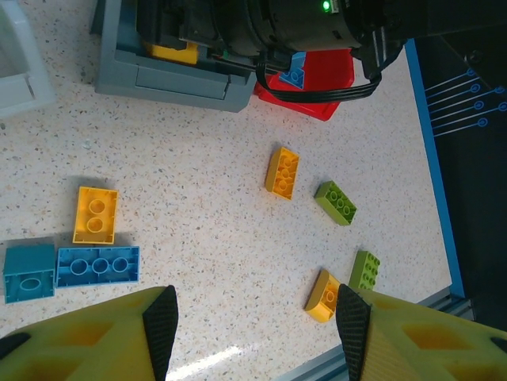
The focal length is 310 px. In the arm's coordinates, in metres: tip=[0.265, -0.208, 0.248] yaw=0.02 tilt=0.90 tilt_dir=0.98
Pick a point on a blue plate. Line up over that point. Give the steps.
Blue plate: at (98, 266)
Going straight down, the gripper lands at: (112, 274)
Offset right in the picture ≈ -0.011 m
Offset up in the picture ≈ 0.007 m
Picture right, in the arm's axes = (cos(yaw), sin(yaw)) = (cos(0.02), sin(0.02)) = (1.000, 0.020)
Picture up, in the arm's axes = (-sin(yaw), cos(yaw)) = (-0.020, 1.000)
Move = offset right × picture right + offset up × picture up = -0.011 × (1.000, 0.020) + 0.007 × (-0.020, 1.000) = (-0.011, 0.007) m
Goal = tip + move = (0.265, -0.208) + (-0.011, 0.007) = (0.254, -0.201) m
Distance to move = √((-0.011)² + 0.007²) = 0.013 m
Lined up before moving (within 0.02 m)? 0.013 < 0.02, so yes
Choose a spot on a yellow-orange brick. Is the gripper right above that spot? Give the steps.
Yellow-orange brick: at (96, 214)
Going straight down, the gripper lands at: (112, 274)
Offset right in the picture ≈ -0.018 m
Offset up in the picture ≈ 0.051 m
Picture right, in the arm's axes = (cos(yaw), sin(yaw)) = (cos(0.02), sin(0.02)) = (1.000, 0.020)
Picture up, in the arm's axes = (-sin(yaw), cos(yaw)) = (-0.020, 1.000)
Move = offset right × picture right + offset up × picture up = -0.018 × (1.000, 0.020) + 0.051 × (-0.020, 1.000) = (-0.019, 0.051) m
Goal = tip + move = (0.265, -0.208) + (-0.019, 0.051) = (0.246, -0.157) m
Distance to move = √((-0.019)² + 0.051²) = 0.054 m
Lined up (within 0.02 m)? 0.054 ≥ 0.02, so no
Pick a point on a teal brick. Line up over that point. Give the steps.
Teal brick: at (29, 274)
Going straight down, the gripper lands at: (112, 274)
Offset right in the picture ≈ -0.059 m
Offset up in the picture ≈ 0.002 m
Picture right, in the arm's axes = (cos(yaw), sin(yaw)) = (cos(0.02), sin(0.02)) = (1.000, 0.020)
Picture up, in the arm's axes = (-sin(yaw), cos(yaw)) = (-0.020, 1.000)
Move = offset right × picture right + offset up × picture up = -0.059 × (1.000, 0.020) + 0.002 × (-0.020, 1.000) = (-0.059, 0.001) m
Goal = tip + move = (0.265, -0.208) + (-0.059, 0.001) = (0.206, -0.207) m
Distance to move = √((-0.059)² + 0.001²) = 0.059 m
Lined up before moving (within 0.02 m)? 0.059 ≥ 0.02, so no
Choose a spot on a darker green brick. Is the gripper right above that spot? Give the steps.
Darker green brick: at (336, 202)
Going straight down, the gripper lands at: (112, 274)
Offset right in the picture ≈ 0.287 m
Offset up in the picture ≈ 0.094 m
Picture right, in the arm's axes = (cos(yaw), sin(yaw)) = (cos(0.02), sin(0.02)) = (1.000, 0.020)
Picture up, in the arm's axes = (-sin(yaw), cos(yaw)) = (-0.020, 1.000)
Move = offset right × picture right + offset up × picture up = 0.287 × (1.000, 0.020) + 0.094 × (-0.020, 1.000) = (0.285, 0.100) m
Goal = tip + move = (0.265, -0.208) + (0.285, 0.100) = (0.550, -0.108) m
Distance to move = √(0.285² + 0.100²) = 0.302 m
Lined up (within 0.02 m)? 0.302 ≥ 0.02, so no
